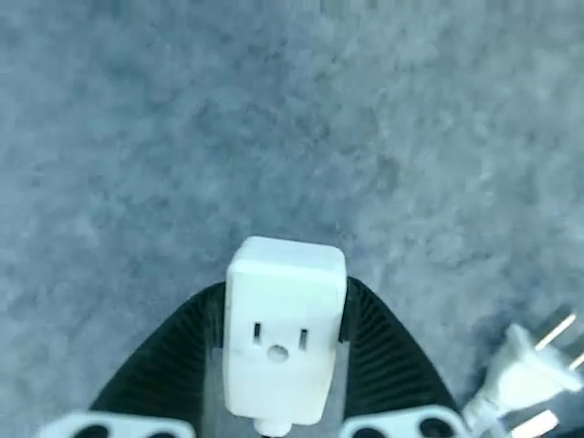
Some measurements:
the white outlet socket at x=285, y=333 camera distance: 11.2 centimeters.
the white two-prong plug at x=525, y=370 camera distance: 12.5 centimeters.
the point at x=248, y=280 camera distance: 10.7 centimeters.
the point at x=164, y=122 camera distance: 12.7 centimeters.
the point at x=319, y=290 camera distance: 10.7 centimeters.
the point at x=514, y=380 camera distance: 12.7 centimeters.
